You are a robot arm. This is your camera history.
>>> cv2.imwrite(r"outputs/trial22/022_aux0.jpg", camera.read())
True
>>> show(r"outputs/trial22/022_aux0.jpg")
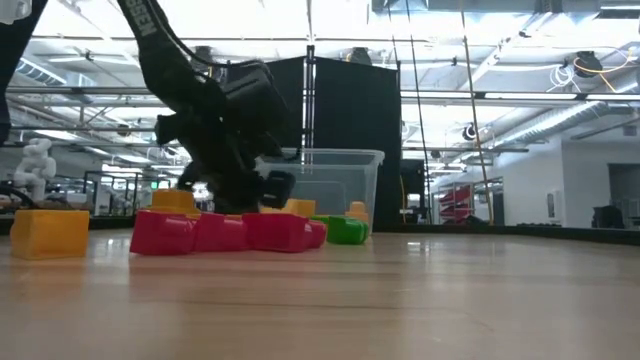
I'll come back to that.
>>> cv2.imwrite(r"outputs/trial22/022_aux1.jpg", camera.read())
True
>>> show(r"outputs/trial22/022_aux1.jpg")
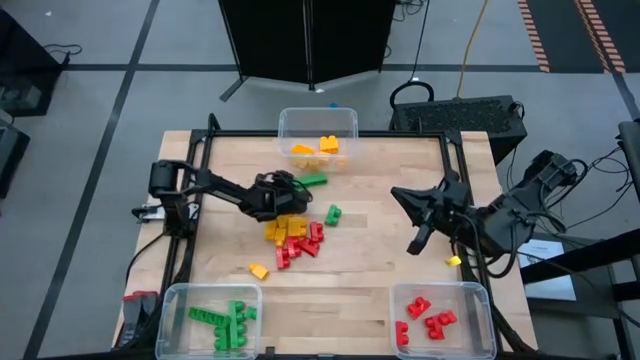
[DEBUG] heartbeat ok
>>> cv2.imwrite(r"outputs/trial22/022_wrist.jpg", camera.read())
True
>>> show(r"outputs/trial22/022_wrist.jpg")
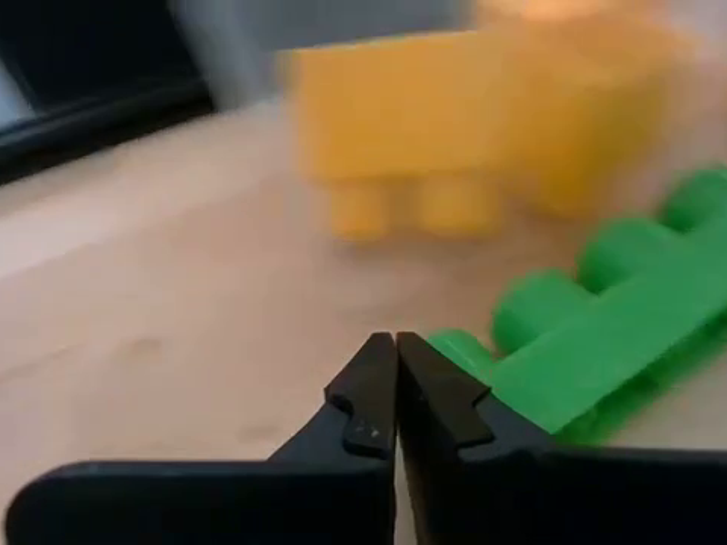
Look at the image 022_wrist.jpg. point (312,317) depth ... 0.17m
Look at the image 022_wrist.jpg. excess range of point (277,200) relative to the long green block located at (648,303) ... 0.08m
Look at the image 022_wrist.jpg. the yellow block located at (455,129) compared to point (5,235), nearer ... the yellow block located at (455,129)
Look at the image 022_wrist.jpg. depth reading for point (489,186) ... 0.17m
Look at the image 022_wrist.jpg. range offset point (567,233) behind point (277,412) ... 0.03m
